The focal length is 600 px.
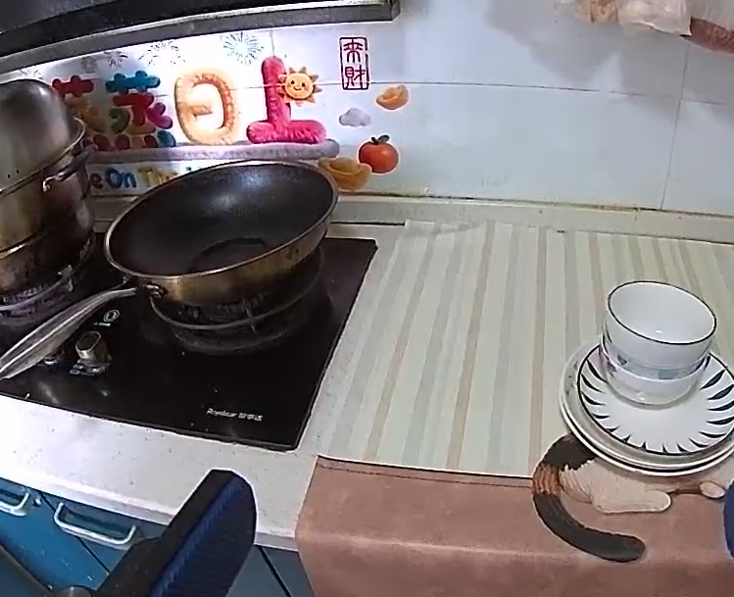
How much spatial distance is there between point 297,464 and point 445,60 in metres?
0.573

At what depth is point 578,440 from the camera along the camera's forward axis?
22.96 inches

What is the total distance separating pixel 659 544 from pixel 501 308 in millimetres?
380

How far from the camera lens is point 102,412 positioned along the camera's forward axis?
0.690 m

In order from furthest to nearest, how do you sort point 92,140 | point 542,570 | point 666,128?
1. point 92,140
2. point 666,128
3. point 542,570

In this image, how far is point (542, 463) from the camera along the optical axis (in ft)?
1.855

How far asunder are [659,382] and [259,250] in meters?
0.537

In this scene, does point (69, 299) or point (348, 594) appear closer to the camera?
point (348, 594)

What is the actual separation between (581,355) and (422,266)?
305mm

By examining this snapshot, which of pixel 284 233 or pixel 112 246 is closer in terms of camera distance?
pixel 112 246

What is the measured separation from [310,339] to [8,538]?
0.706 metres

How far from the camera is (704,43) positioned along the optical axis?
23.62 inches

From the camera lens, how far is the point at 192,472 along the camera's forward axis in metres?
0.609

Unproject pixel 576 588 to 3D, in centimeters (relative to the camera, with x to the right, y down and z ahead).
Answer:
(18.7, 27.6, 49.4)

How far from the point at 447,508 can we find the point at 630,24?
0.581 metres

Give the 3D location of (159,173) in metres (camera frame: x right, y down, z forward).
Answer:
(-0.389, -0.225, 1.045)

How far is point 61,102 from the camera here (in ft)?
2.686

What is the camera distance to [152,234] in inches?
31.47

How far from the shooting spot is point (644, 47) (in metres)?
0.705

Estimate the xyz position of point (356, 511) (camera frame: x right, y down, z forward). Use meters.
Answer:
(-0.015, 0.202, 0.549)

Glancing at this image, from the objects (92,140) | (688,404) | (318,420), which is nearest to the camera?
(688,404)

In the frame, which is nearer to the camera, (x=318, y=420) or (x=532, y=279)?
(x=318, y=420)

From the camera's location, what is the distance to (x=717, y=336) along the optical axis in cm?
67.2
